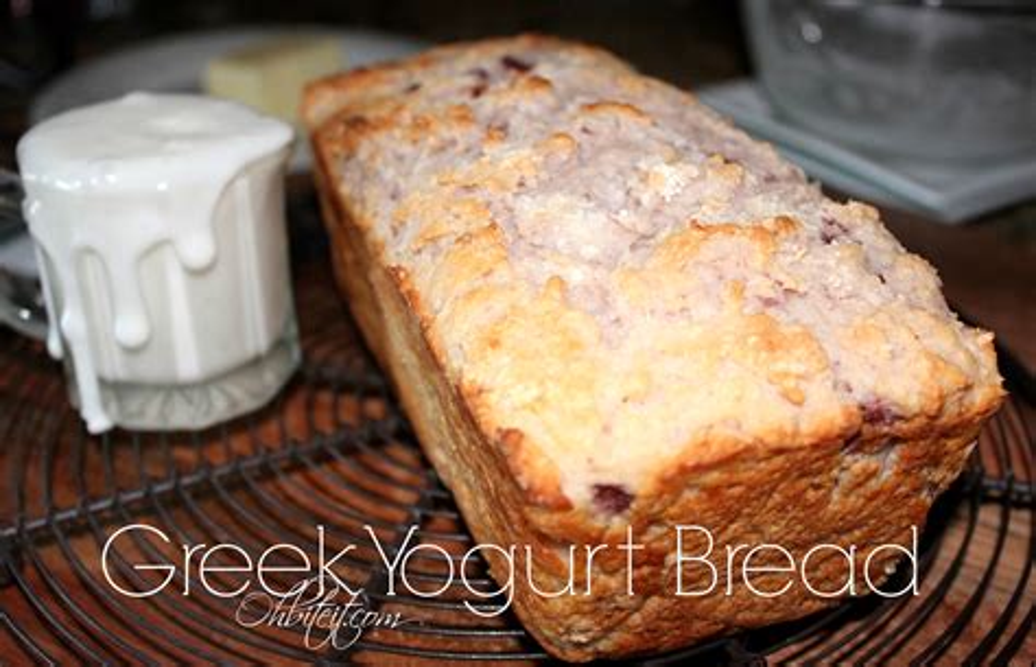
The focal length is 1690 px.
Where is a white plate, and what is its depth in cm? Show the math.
Position in the image: (191, 66)
Edge pixels: (33, 101), (427, 44)
Apparent span = sqrt((427 - 33)^2 + (101 - 44)^2) = 398 px
True span: about 19.3 cm
Depth = focal length * true span / apparent span = 1690 * 19.3 / 398 = 82.0 cm
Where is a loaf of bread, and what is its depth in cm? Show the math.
Position in the image: (639, 340)
Edge pixels: (318, 84), (908, 543)
Apparent span = sqrt((908 - 318)^2 + (543 - 84)^2) = 748 px
True span: about 20.4 cm
Depth = focal length * true span / apparent span = 1690 * 20.4 / 748 = 46.1 cm
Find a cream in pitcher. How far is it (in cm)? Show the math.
Position in the image: (162, 259)
Edge pixels: (136, 97), (193, 425)
Apparent span = sqrt((193 - 136)^2 + (425 - 97)^2) = 333 px
True span: about 10.5 cm
Depth = focal length * true span / apparent span = 1690 * 10.5 / 333 = 53.3 cm
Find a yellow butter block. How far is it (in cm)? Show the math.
Position in the image: (274, 73)
Edge pixels: (206, 88), (344, 55)
Apparent span = sqrt((344 - 206)^2 + (88 - 55)^2) = 142 px
True span: about 6.3 cm
Depth = focal length * true span / apparent span = 1690 * 6.3 / 142 = 75.0 cm
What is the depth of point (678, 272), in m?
0.46
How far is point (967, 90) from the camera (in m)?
0.72
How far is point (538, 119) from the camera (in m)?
0.54
